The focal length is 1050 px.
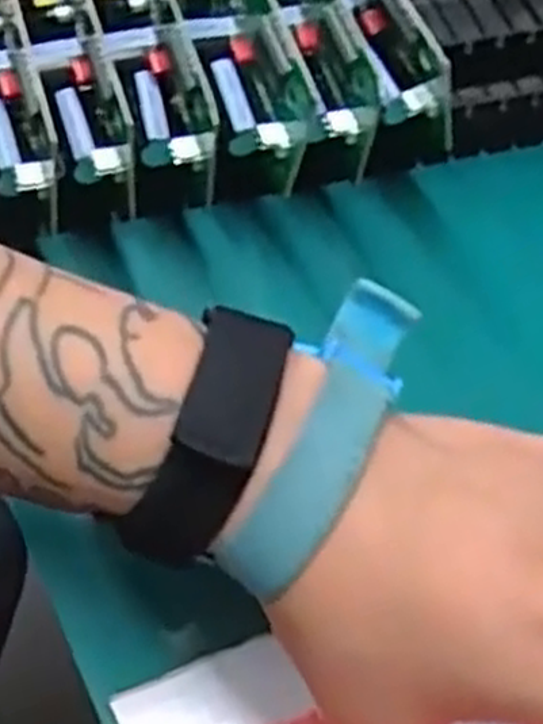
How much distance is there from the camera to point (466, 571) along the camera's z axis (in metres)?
0.27

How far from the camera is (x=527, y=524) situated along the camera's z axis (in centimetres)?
28.3

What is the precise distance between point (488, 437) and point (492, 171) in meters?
0.21

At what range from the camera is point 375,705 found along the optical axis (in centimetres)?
27.6

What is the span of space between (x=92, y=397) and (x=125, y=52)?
214 millimetres

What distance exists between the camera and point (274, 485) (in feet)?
0.86

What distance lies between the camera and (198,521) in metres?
0.27

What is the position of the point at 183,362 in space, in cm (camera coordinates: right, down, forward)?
(-2.3, 0.0, 26.4)

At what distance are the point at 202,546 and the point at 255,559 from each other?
0.052 ft

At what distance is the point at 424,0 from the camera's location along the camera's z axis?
0.54 metres

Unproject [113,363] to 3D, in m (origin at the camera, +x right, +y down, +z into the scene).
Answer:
(-0.040, 0.000, 0.261)

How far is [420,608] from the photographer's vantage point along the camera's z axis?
0.26m

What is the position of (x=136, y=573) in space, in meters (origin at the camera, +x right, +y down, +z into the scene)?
(-0.046, 0.072, 0.355)

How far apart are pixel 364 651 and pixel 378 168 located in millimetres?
246

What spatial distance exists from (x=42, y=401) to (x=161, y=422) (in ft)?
0.10

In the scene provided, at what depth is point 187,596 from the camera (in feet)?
1.15

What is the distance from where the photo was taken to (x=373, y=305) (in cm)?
30.6
